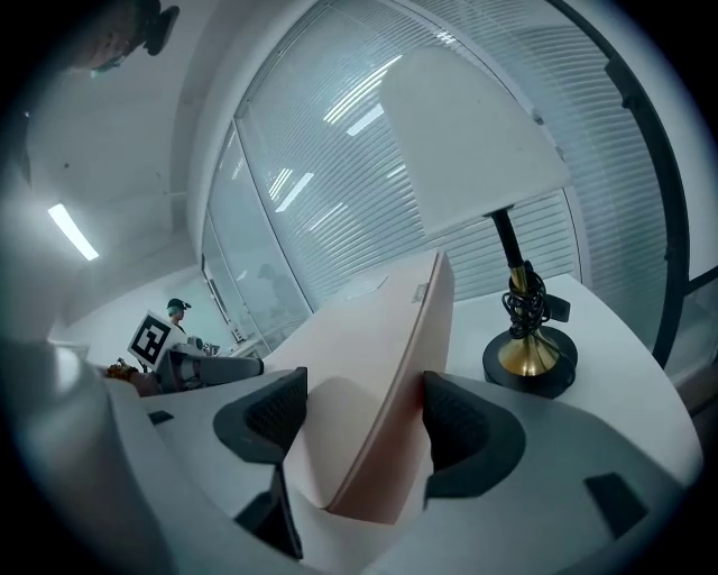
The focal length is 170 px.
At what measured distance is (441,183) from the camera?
11.6cm

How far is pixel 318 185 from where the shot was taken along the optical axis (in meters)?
0.605

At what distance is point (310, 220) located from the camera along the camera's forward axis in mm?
692

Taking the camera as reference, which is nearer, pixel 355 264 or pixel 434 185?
pixel 434 185

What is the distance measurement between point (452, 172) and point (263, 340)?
202.2 cm

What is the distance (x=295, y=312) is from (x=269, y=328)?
22.70 inches

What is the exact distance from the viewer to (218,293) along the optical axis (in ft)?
8.997

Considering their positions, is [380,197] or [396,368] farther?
[380,197]

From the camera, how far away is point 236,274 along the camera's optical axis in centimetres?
140.9

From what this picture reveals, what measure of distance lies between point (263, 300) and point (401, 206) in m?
1.225

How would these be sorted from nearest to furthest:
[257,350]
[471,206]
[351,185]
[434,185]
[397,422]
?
[397,422] → [471,206] → [434,185] → [351,185] → [257,350]

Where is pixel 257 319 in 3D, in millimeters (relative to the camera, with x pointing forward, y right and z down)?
(1486, -1007, 325)

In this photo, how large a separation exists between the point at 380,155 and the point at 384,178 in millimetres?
74

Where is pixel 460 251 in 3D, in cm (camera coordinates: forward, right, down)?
(43.6, 28.4, -10.0)

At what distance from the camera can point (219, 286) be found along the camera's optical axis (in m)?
2.021

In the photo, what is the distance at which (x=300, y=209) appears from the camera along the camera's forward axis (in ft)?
2.288

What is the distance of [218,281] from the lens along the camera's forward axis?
1955 mm

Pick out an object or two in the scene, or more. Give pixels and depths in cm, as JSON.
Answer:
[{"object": "board", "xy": [370, 394], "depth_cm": 8.0}]
